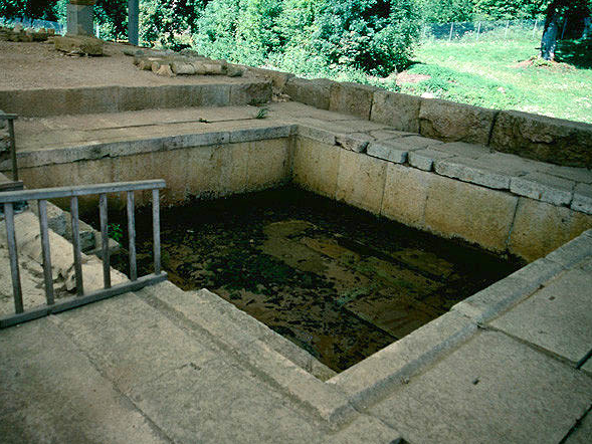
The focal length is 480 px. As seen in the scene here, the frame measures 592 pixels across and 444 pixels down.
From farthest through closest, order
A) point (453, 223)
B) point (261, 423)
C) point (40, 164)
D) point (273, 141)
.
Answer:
1. point (273, 141)
2. point (453, 223)
3. point (40, 164)
4. point (261, 423)

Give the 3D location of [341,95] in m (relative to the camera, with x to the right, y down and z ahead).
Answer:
(0.80, -2.24, 8.63)

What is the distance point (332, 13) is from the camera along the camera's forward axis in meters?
19.7

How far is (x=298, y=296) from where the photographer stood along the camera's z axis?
500cm

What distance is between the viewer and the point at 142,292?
3.08 meters

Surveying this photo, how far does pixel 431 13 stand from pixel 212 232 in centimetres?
4387

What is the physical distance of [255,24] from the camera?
21.3m

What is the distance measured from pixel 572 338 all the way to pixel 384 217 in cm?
420

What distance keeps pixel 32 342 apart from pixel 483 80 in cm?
2476

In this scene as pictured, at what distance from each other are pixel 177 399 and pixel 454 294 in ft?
12.9

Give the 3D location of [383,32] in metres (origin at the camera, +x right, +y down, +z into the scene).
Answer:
(3.50, -7.61, 19.60)

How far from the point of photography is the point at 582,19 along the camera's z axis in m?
32.6

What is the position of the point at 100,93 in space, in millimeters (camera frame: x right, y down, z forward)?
(-2812, -1836, 6838)

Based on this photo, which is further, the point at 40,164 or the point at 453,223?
the point at 453,223

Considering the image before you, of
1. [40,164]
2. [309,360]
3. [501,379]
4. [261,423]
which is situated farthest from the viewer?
[40,164]

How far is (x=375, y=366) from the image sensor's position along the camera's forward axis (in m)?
2.45

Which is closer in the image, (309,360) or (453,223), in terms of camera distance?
(309,360)

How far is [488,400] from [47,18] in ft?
152

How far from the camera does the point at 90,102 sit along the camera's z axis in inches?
268

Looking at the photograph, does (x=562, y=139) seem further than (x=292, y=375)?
Yes

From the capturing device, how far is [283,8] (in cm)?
2138

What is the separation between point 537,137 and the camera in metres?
6.47

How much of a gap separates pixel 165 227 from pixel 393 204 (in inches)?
124
